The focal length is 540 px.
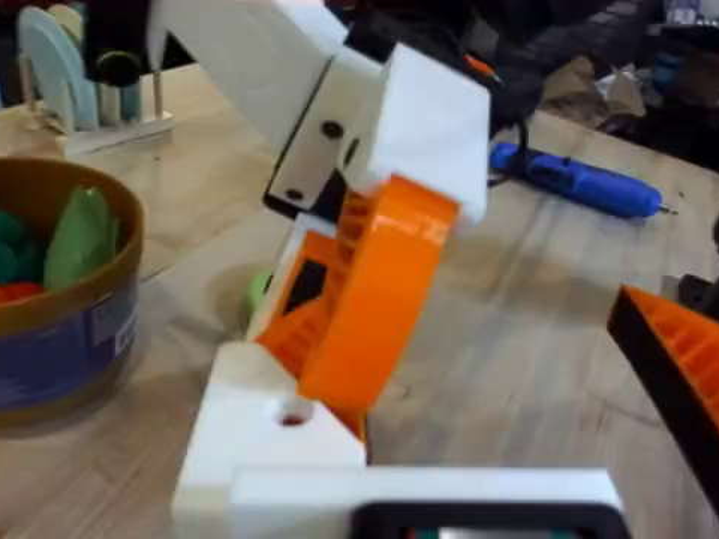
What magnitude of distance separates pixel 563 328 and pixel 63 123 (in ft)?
1.68

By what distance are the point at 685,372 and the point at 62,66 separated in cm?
54.4

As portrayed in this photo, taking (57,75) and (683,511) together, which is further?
(57,75)

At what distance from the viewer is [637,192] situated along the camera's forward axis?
62.7 centimetres

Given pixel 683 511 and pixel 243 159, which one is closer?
pixel 683 511

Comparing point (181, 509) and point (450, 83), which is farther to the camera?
point (450, 83)

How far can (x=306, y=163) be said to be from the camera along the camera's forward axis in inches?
8.68

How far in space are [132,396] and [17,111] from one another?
0.42 meters

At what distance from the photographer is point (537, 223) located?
1.973ft

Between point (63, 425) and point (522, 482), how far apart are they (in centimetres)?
27.1

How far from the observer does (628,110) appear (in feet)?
5.08

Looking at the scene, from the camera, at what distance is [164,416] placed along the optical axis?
319 millimetres

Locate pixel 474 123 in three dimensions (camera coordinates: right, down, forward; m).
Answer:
(0.030, -0.038, 0.143)

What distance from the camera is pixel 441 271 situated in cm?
49.1

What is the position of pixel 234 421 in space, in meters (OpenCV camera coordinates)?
(-0.036, 0.044, 0.158)

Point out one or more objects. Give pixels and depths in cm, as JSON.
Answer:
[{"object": "bucket", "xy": [17, 324], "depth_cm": 24.2}, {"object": "plain white holder", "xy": [116, 136], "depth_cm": 56.3}]

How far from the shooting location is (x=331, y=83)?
195 mm

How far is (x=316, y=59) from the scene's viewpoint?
0.654ft
